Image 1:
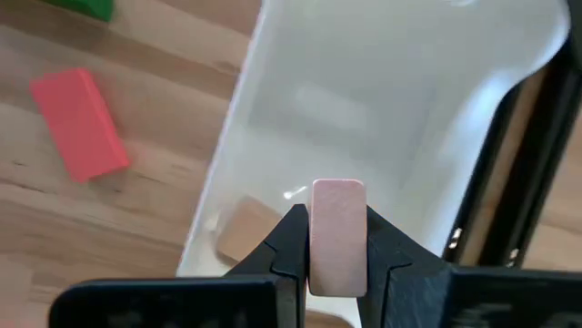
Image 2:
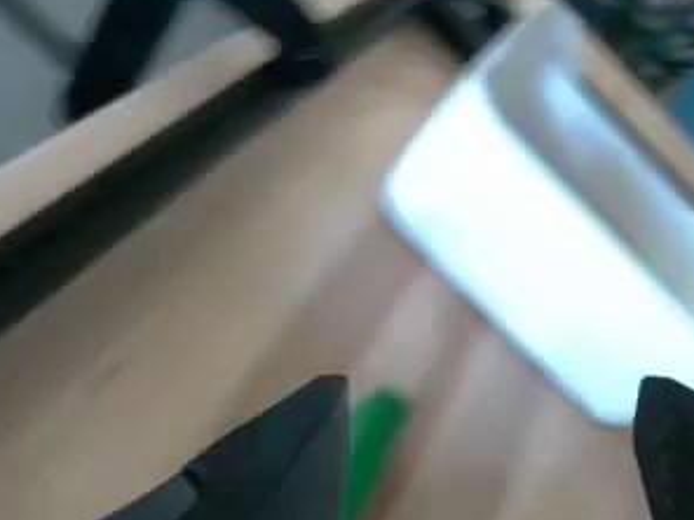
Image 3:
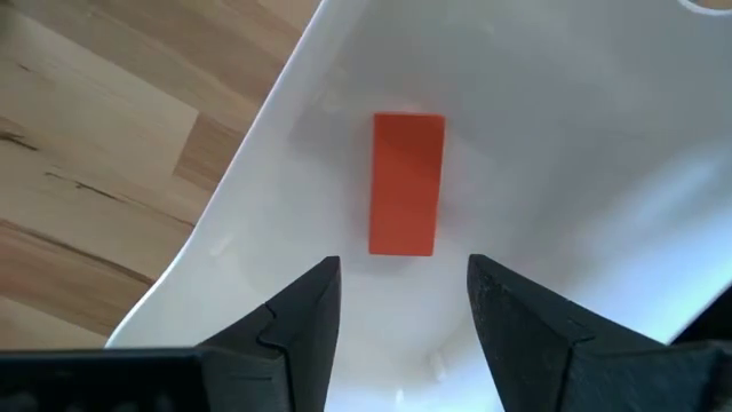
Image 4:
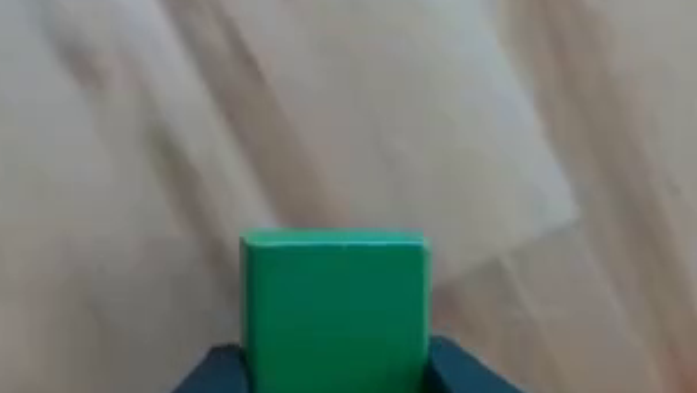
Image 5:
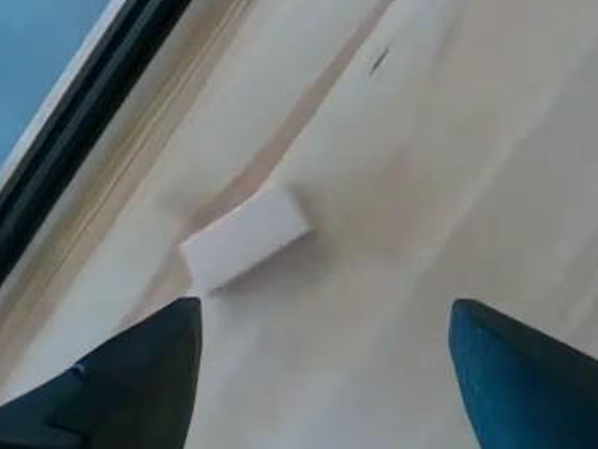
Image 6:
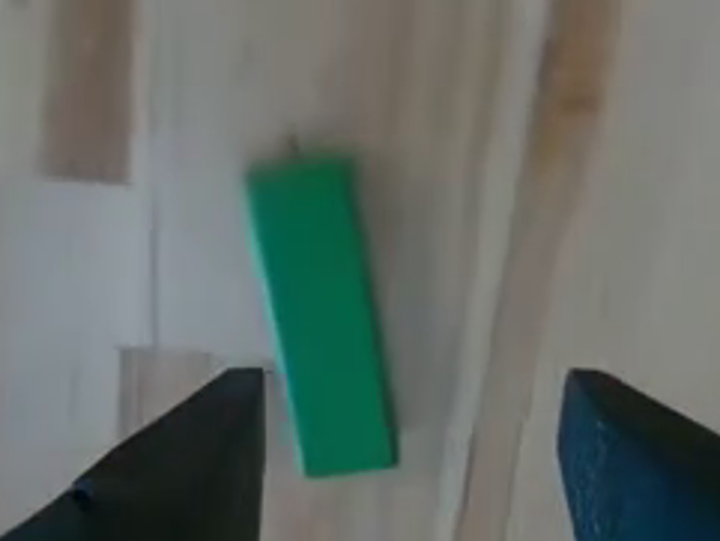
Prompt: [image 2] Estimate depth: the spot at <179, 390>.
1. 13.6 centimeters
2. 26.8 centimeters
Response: 2

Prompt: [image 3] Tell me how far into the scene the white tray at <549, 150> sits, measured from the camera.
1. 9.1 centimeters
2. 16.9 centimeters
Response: 2

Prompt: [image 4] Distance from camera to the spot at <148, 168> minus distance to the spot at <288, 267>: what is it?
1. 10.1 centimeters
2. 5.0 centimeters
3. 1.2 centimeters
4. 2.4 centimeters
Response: 4

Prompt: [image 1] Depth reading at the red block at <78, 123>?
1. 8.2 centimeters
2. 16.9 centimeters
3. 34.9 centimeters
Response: 2

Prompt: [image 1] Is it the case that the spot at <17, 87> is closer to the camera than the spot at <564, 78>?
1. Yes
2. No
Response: 1

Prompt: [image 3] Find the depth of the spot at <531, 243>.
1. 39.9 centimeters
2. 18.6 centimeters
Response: 2

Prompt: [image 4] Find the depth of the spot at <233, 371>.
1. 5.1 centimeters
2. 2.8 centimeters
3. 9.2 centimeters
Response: 3

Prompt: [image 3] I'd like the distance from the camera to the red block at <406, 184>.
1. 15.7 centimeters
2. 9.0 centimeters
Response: 1

